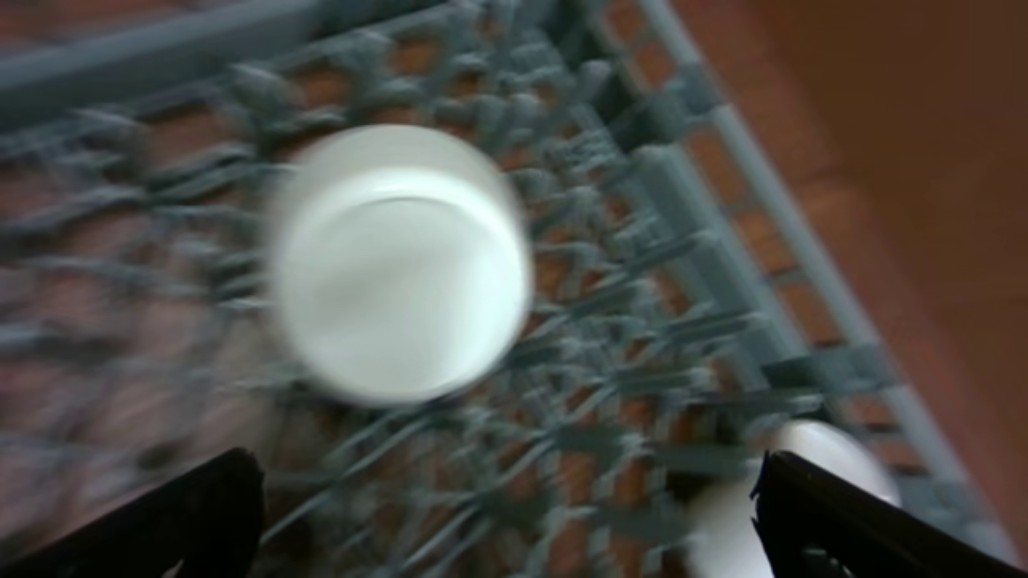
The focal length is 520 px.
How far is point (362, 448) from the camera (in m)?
0.25
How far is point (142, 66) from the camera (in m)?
0.22
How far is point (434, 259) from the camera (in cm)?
18.6
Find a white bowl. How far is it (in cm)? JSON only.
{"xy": [402, 256], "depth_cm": 18.0}
